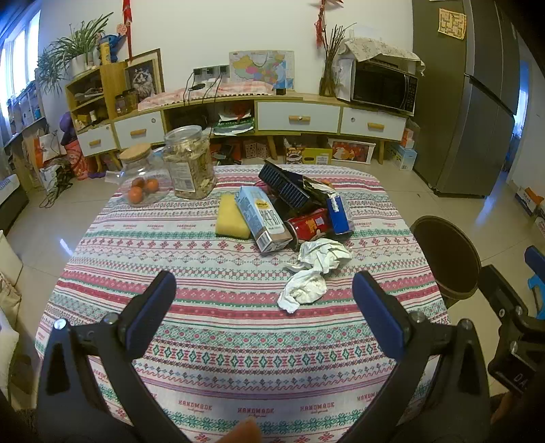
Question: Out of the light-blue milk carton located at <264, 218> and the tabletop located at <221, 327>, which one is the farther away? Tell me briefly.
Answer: It's the light-blue milk carton.

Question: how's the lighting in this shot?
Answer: it's bright and even, with daylight coming in from a window on the left.

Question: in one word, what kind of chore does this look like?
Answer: tidying

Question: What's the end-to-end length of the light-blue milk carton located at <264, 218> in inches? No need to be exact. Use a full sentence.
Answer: I make the light-blue milk carton located at <264, 218> about 5 inches.

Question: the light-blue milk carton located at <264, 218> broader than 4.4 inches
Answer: no

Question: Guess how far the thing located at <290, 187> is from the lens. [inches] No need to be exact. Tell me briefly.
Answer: Depth: 13 inches.

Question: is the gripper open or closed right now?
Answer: it's open, with the black fingers spread apart.

